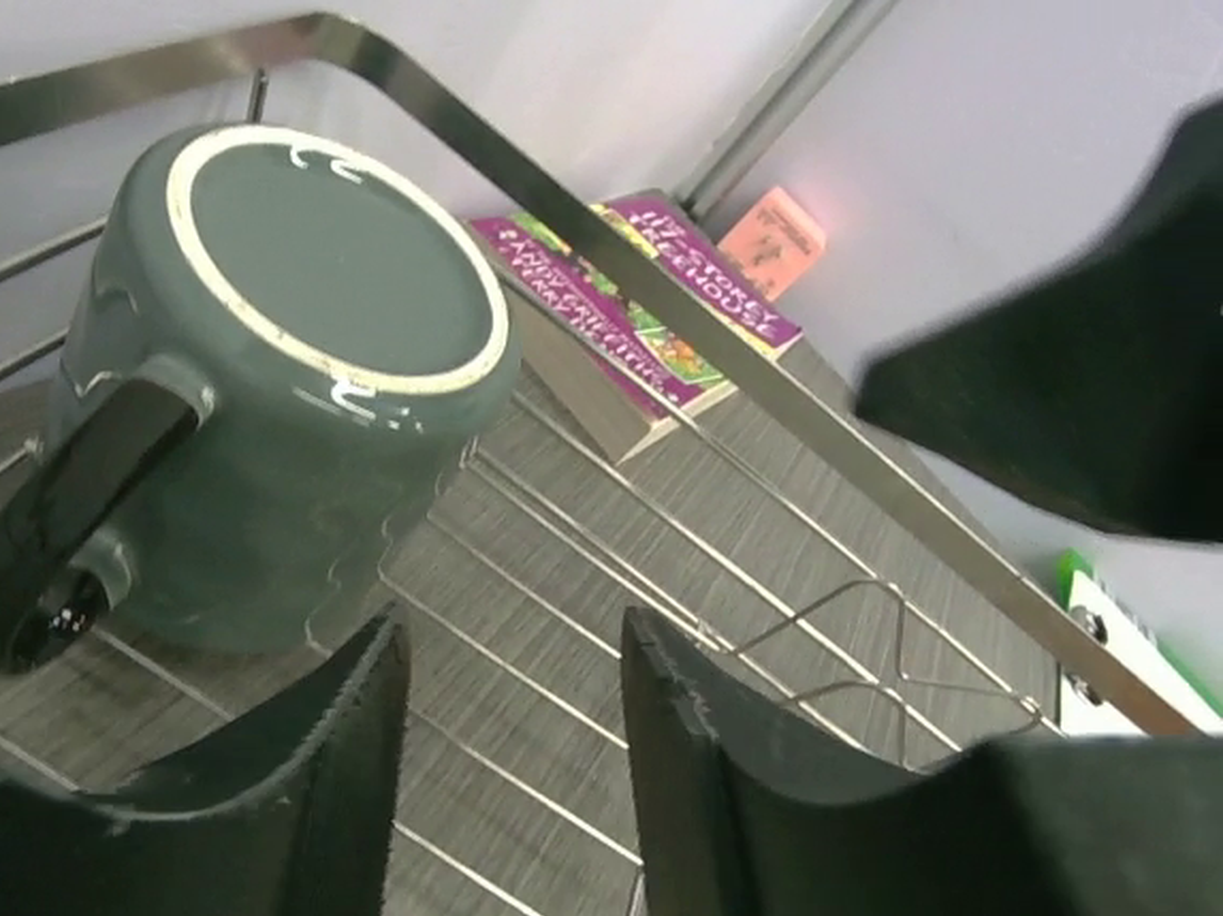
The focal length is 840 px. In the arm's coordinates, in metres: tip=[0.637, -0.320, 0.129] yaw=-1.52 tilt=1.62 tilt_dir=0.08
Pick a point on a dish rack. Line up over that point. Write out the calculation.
Dish rack: pixel (498, 154)
Where the gripper would land: (319, 824)
Error right in the image ≈ -0.017 m, ignoring height (the point only appears right of the landing spot because of the viewpoint)
Error up in the image ≈ 0.146 m
Image right, in the arm's axes = (cos(yaw), sin(yaw)) = (cos(-1.52), sin(-1.52)) = (0.051, -0.999)
Image up, in the arm's axes = (-sin(yaw), cos(yaw)) = (0.999, 0.051)
Move = error right · image right + error up · image up = -0.017 · (0.051, -0.999) + 0.146 · (0.999, 0.051) = (0.145, 0.024) m
New position = tip + move = (0.637, -0.320) + (0.145, 0.024) = (0.782, -0.296) m
Distance to move = √(0.145² + 0.024²) = 0.147 m
Lined up before the move (within 0.02 m)? 0.147 ≥ 0.02, so no
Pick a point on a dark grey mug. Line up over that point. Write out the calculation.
Dark grey mug: pixel (284, 406)
Where the gripper would land: (319, 824)
Error right in the image ≈ -0.051 m
Error up in the image ≈ 0.019 m
Image right, in the arm's axes = (cos(yaw), sin(yaw)) = (cos(-1.52), sin(-1.52)) = (0.051, -0.999)
Image up, in the arm's axes = (-sin(yaw), cos(yaw)) = (0.999, 0.051)
Move = error right · image right + error up · image up = -0.051 · (0.051, -0.999) + 0.019 · (0.999, 0.051) = (0.016, 0.052) m
New position = tip + move = (0.637, -0.320) + (0.016, 0.052) = (0.653, -0.268) m
Distance to move = √(0.016² + 0.052²) = 0.054 m
Lined up before the move (within 0.02 m)? 0.054 ≥ 0.02, so no
